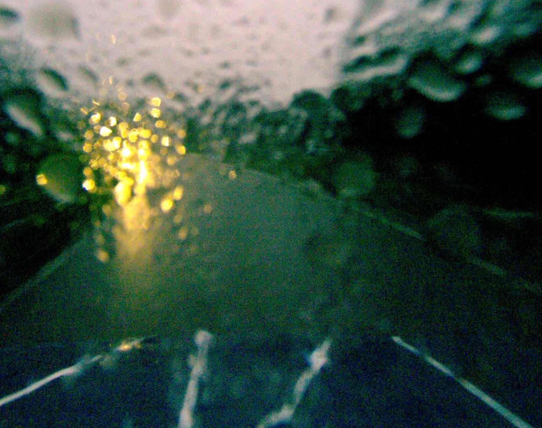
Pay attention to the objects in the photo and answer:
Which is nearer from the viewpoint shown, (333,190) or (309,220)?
(309,220)

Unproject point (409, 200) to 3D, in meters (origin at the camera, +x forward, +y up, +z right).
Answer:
(12.07, 0.48, 4.05)

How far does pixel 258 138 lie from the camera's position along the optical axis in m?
75.8

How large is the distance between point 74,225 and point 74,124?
2926 cm

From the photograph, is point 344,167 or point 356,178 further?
point 344,167

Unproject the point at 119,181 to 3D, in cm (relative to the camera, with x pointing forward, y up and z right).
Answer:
(1503, 132, -649)

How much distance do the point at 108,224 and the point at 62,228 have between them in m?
1.06

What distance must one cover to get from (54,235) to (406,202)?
9.43m

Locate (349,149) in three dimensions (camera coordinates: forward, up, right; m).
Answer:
(25.45, 4.34, 5.11)

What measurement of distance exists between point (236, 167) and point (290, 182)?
367 inches

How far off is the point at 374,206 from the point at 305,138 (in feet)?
213

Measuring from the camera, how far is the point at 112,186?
1328cm

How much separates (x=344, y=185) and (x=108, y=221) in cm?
1072

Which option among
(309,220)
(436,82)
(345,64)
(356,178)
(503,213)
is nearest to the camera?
(309,220)

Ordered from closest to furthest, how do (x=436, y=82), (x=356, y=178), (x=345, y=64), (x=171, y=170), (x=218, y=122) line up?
(x=436, y=82) < (x=356, y=178) < (x=171, y=170) < (x=345, y=64) < (x=218, y=122)

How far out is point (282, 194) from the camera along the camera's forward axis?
42.1ft

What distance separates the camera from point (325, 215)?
9.31 m

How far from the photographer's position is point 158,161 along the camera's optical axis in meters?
30.9

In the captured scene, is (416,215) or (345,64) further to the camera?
(345,64)

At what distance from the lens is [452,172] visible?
15.2 m

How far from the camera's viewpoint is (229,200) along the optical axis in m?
12.0

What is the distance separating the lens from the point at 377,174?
62.0 ft

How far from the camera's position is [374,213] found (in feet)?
31.0
